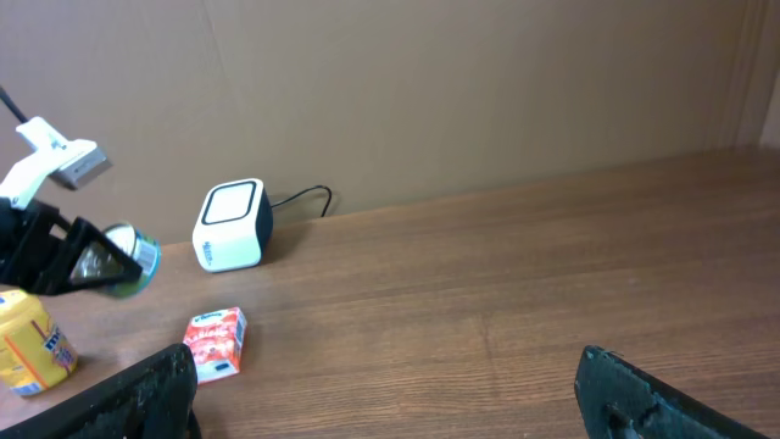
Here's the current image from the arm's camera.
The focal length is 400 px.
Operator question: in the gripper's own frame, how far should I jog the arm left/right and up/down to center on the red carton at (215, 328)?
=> 0.165 m to the left; 0.182 m down.
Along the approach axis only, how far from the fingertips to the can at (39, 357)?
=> 0.213 m.
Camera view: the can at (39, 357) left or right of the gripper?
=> Left.
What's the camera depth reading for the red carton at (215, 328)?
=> 0.377 m.
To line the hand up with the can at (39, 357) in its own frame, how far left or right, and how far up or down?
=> 0.335 m to the left; 0.208 m down.
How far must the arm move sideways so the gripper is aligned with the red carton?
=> 0.165 m to the left.
